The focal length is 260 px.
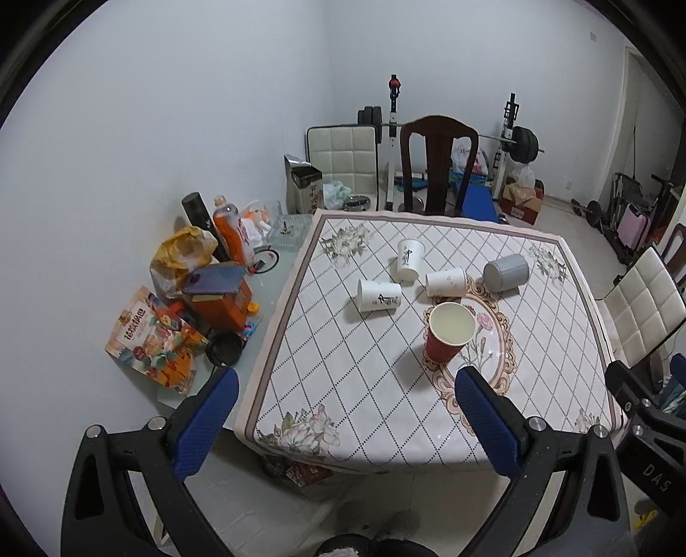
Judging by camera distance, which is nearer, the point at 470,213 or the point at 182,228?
the point at 182,228

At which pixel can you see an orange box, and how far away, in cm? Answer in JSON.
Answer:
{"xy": [223, 300], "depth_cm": 50.3}

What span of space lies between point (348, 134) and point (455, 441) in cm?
148.8

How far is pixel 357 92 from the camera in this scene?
1.808 m

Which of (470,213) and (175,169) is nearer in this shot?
(175,169)

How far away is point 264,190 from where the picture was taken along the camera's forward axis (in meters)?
1.017

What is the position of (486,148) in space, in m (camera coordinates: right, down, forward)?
(1.357, -1.350, 1.986)

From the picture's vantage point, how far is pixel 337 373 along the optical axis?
0.505 meters

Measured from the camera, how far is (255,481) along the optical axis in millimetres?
511

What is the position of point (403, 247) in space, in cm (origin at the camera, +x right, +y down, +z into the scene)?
(14.6, -10.5, 63.6)

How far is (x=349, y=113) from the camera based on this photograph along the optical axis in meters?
1.964

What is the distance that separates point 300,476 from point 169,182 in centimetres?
84.9

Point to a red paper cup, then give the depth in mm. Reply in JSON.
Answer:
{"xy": [447, 336], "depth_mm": 426}

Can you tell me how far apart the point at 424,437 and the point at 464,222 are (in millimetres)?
669

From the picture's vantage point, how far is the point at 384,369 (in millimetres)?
503

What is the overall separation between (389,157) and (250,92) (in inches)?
65.44

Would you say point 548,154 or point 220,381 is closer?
point 220,381

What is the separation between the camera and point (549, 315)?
53.2 centimetres

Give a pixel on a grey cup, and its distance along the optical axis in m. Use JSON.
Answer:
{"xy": [506, 272], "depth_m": 0.543}

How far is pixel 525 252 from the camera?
682 millimetres
